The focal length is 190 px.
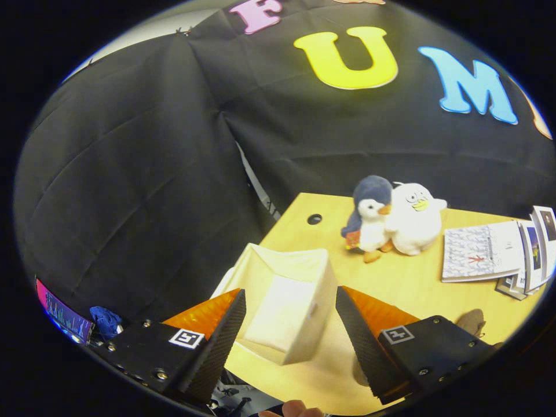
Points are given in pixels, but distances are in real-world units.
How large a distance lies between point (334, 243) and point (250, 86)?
0.74m

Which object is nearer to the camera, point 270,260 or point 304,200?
point 270,260

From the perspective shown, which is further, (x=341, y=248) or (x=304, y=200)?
(x=304, y=200)

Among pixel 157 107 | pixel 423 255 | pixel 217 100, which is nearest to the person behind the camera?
pixel 423 255

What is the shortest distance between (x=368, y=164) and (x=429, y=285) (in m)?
0.50

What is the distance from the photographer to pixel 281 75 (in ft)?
1.72

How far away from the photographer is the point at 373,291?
1.182 ft

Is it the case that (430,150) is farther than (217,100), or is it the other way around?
(217,100)

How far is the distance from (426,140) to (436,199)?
10.08 inches

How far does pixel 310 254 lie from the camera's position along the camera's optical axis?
1.198 ft

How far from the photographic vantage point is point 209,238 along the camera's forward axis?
0.84 metres

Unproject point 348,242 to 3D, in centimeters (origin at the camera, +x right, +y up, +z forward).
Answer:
(17.4, -9.7, 43.7)

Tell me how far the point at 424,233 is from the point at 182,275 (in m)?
0.92

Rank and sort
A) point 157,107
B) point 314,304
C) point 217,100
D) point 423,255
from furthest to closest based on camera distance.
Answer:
point 217,100
point 157,107
point 423,255
point 314,304

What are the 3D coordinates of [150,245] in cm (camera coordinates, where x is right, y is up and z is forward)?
(-50.0, -15.9, 61.0)

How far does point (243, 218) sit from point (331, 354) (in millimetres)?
821

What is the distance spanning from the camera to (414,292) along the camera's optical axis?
305 millimetres

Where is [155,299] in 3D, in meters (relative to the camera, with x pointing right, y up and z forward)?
(-0.563, -0.454, 0.628)

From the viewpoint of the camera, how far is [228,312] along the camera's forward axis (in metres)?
0.10

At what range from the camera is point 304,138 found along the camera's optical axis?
68.7 cm

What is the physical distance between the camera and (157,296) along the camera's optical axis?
2.087ft

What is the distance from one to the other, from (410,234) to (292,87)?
25.66 inches

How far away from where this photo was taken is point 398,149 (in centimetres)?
51.7
